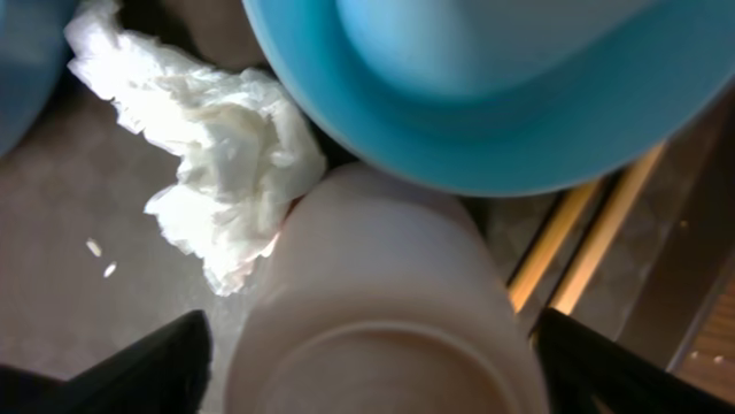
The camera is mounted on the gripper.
Q1. Where along the depth axis is the point at (154, 186), counting from the camera, in cm? Number only.
A1. 14

Q2. Tell me the distance from the camera to the point at (299, 189). Answer in cm. Number only.
A2. 12

Q3. If you stretched a string from the point at (194, 24) straight to the point at (299, 189), how long would it be, in cm? Number only.
A3. 7

Q4. Is it the point at (194, 24) or the point at (378, 291) that's farther from the camera?
A4. point at (194, 24)

Q5. Give me the range from the camera to the point at (69, 92). Answer in cm. Number only.
A5. 13

Q6. the depth at the point at (710, 283), in cm? Number only.
A6. 14

